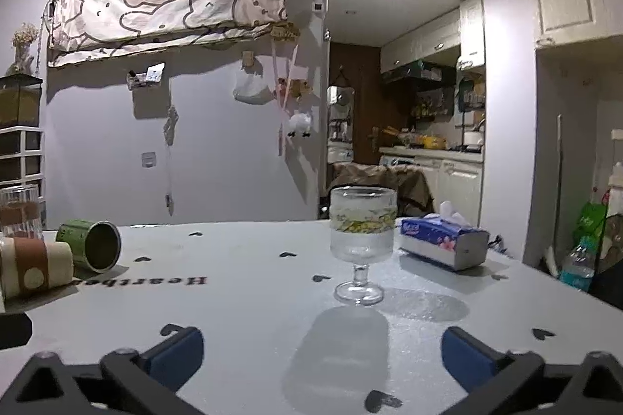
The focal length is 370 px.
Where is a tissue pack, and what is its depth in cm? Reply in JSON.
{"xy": [441, 241], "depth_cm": 51.6}
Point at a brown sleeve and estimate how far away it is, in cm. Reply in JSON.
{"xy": [35, 268], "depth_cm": 34.7}
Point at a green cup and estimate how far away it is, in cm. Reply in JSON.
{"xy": [90, 243], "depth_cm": 46.3}
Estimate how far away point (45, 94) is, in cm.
106.5
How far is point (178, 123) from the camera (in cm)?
125.3
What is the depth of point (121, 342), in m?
0.295
